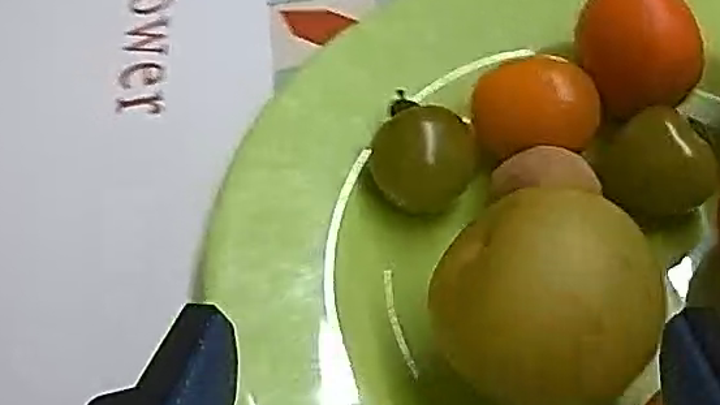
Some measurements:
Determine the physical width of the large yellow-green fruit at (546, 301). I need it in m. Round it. 0.05 metres.
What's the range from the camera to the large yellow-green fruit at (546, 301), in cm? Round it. 15 centimetres.
